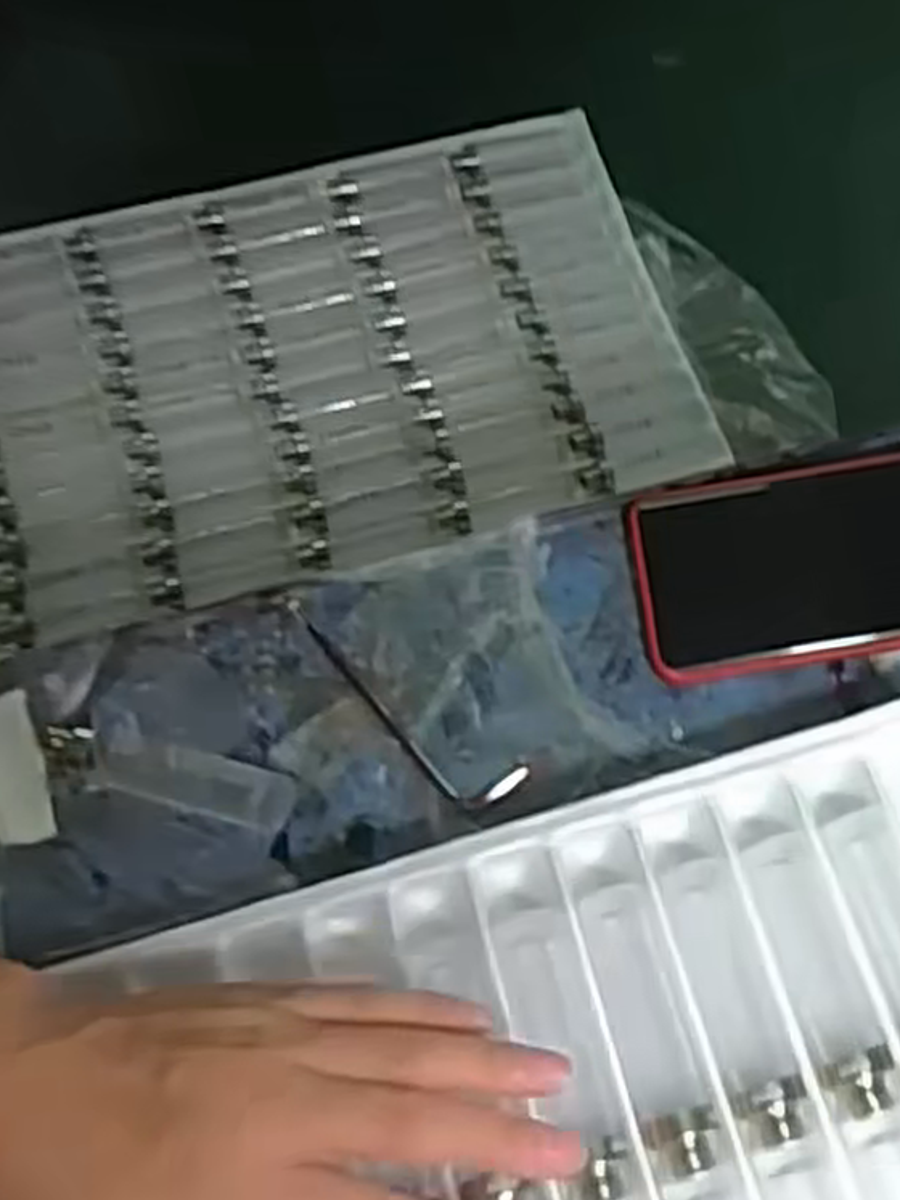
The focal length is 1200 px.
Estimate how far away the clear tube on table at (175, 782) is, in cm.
41.0
